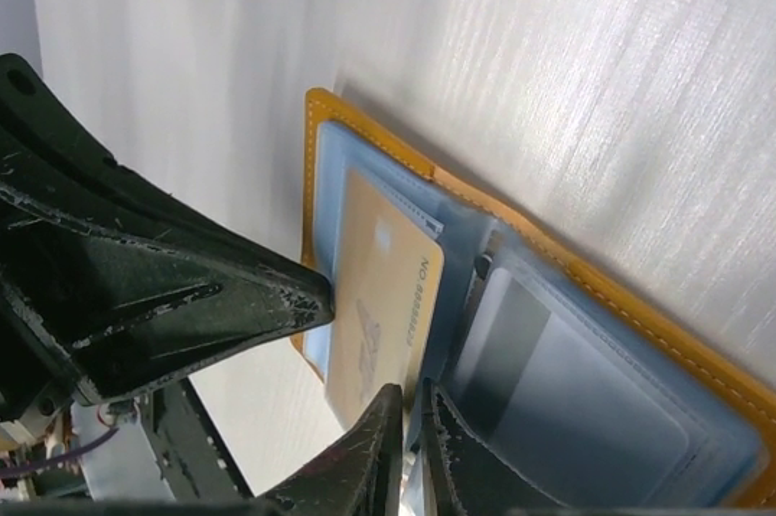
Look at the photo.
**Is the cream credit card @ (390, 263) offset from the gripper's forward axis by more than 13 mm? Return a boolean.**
True

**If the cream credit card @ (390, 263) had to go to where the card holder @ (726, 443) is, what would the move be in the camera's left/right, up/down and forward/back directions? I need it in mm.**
Right by 59 mm, down by 35 mm, back by 53 mm

